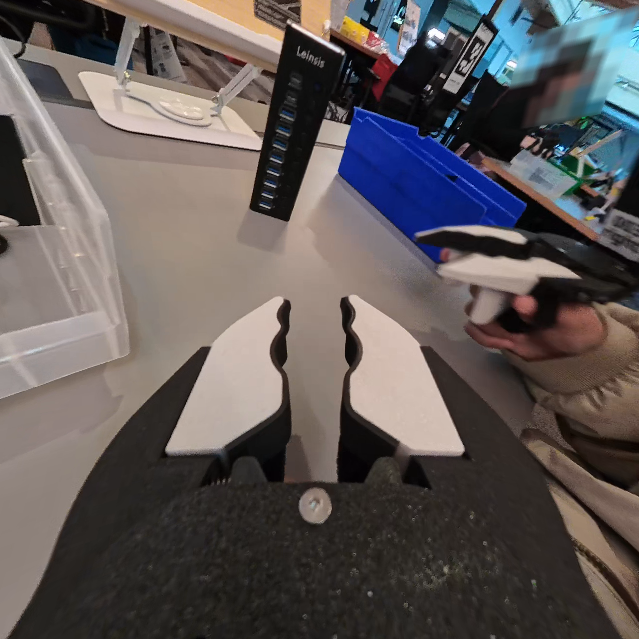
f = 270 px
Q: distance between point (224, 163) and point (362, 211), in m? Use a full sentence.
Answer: As the crow flies, point (224, 163) to point (362, 211) is 0.221 m.
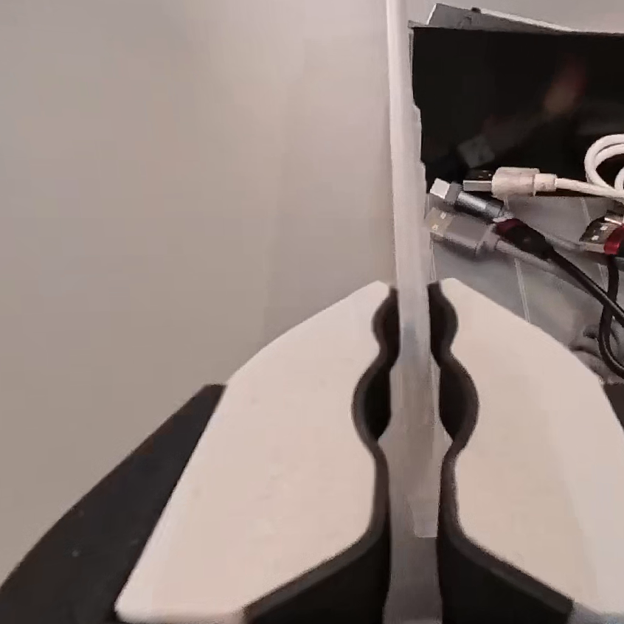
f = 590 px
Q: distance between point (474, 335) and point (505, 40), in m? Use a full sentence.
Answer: As the crow flies, point (474, 335) to point (505, 40) is 0.134 m.
